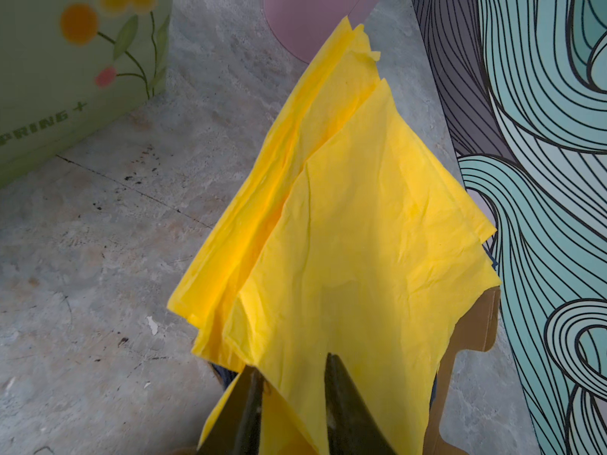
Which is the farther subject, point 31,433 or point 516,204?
point 516,204

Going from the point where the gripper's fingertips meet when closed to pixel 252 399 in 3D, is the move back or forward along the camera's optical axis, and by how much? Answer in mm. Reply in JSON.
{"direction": "back", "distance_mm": 20}

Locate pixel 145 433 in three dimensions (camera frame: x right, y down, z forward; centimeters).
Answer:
(-9.3, 11.3, 14.7)

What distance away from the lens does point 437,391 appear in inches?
9.17

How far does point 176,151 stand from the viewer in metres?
0.195

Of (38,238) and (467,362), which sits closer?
(38,238)

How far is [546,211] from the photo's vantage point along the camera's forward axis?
0.360m

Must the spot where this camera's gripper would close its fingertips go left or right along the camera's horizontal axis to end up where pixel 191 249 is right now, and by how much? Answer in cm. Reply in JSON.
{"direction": "left", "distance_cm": 7.7}

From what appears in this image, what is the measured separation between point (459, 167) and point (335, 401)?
43.1 centimetres

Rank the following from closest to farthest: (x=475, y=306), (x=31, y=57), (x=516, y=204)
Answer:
(x=31, y=57), (x=475, y=306), (x=516, y=204)

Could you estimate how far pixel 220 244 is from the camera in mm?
98

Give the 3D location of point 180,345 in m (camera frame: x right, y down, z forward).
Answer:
(-0.081, 0.073, 0.167)

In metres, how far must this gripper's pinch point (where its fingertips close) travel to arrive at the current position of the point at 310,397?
0.020

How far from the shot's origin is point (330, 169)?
15.7 cm

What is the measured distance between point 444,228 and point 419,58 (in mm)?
332

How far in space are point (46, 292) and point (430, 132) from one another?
448 millimetres

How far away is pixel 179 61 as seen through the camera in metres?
0.214

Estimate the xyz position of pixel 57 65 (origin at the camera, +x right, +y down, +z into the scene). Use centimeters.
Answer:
(-11.2, -6.9, 11.0)

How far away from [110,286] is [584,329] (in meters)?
0.509

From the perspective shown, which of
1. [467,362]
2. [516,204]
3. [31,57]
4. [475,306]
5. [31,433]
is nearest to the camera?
[31,57]

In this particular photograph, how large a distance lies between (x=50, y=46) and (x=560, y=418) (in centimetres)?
59.4

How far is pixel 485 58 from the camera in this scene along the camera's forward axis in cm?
41.2

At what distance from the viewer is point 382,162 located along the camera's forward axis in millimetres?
205

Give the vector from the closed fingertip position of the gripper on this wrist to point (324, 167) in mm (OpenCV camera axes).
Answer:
(18, -83, 58)

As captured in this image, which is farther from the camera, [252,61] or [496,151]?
[496,151]

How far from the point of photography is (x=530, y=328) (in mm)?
377

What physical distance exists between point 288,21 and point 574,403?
21.69 inches
